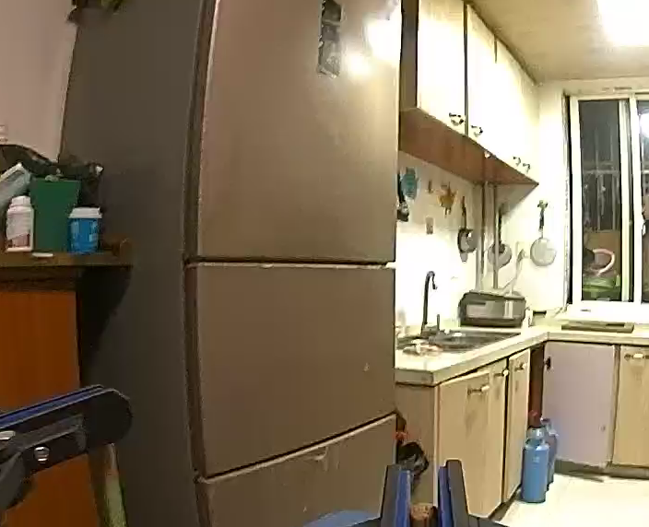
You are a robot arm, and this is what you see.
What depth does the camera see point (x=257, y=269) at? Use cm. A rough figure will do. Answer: 96 cm
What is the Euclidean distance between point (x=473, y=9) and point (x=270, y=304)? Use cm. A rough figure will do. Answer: 203 cm
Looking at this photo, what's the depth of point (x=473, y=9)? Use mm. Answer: 2393 mm
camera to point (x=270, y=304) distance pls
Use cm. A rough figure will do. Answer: 99 cm
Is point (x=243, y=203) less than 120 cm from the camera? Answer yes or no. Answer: yes
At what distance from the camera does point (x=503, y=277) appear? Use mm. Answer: 3403 mm
